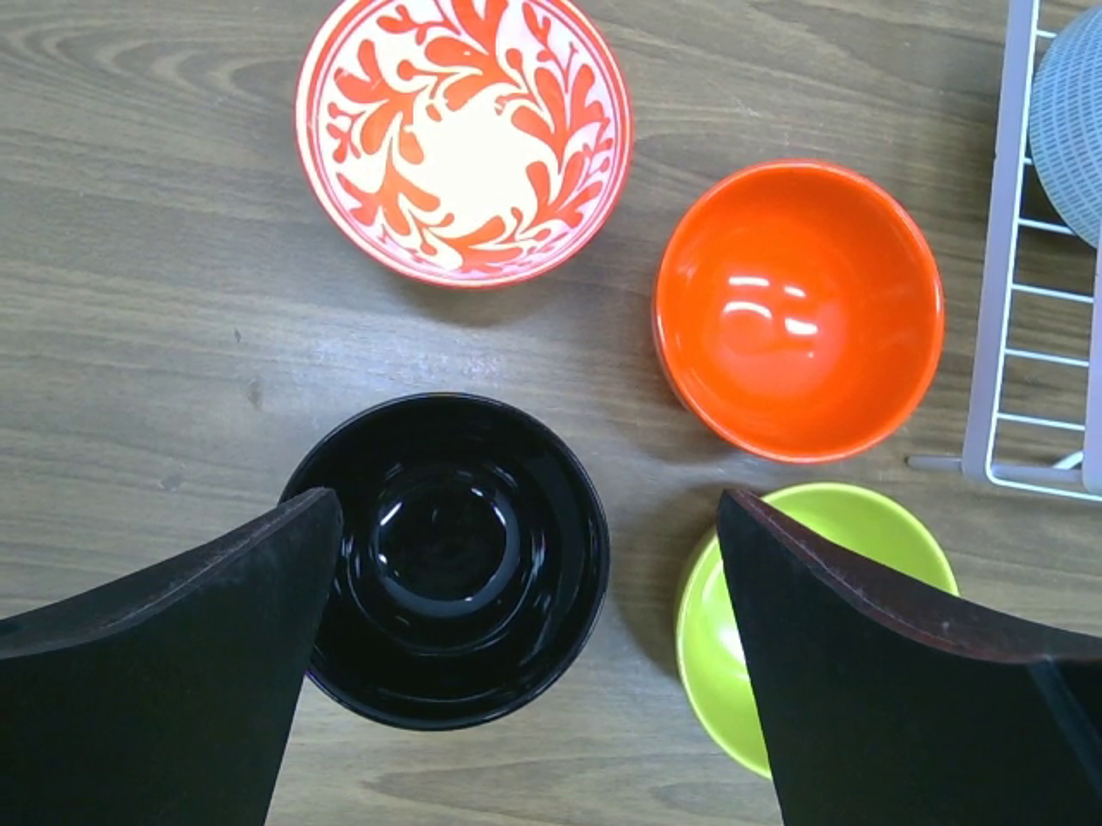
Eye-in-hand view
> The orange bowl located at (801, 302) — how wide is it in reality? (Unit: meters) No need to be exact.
0.11 meters
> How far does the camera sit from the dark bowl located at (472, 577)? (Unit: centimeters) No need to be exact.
27 centimeters
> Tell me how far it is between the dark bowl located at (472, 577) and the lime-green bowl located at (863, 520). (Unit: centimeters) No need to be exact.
16 centimeters
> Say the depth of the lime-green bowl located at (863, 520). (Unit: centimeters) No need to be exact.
27 centimeters
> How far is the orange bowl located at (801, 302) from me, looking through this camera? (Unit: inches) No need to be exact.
11 inches
